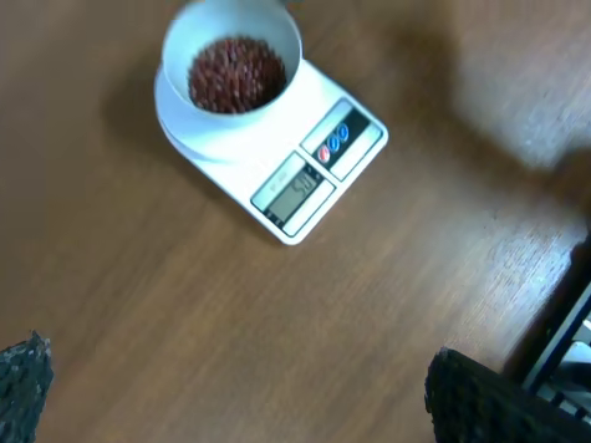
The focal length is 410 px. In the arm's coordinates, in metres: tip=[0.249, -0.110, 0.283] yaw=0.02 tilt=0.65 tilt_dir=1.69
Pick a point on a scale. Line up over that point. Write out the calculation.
Scale: at (275, 157)
Where the gripper would land: (266, 318)
Error right in the picture ≈ 0.009 m
Error up in the picture ≈ 0.153 m
Picture right, in the arm's axes = (cos(yaw), sin(yaw)) = (cos(0.02), sin(0.02)) = (1.000, 0.020)
Picture up, in the arm's axes = (-sin(yaw), cos(yaw)) = (-0.020, 1.000)
Move = error right · picture right + error up · picture up = 0.009 · (1.000, 0.020) + 0.153 · (-0.020, 1.000) = (0.006, 0.153) m
New position = tip + move = (0.249, -0.110) + (0.006, 0.153) = (0.255, 0.043) m
Length of the move = √(0.006² + 0.153²) = 0.153 m
Lined up to begin with (within 0.02 m)? 0.153 ≥ 0.02, so no
